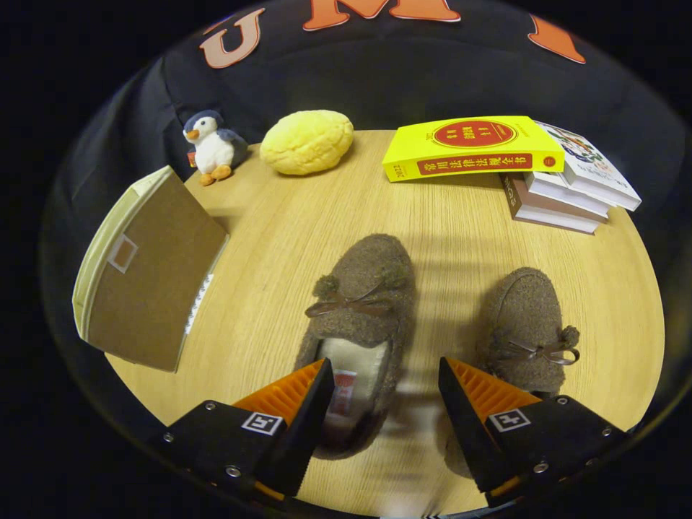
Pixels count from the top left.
the yellow bun-shaped squishy at (307, 141) vs the surface at (278, 391) farther	yellow bun-shaped squishy at (307, 141)
the toy penguin at (213, 147) depth (mm)	446
depth diff the surface at (304, 214) - the surface at (421, 218) (mm)	57
the wooden table at (278, 237) depth (from camera) (mm)	347
nearer item, the surface at (498, 240) vs the surface at (260, 190)	surface at (498, 240)
extra depth of the surface at (456, 176) over the surface at (554, 346) (mm)	227
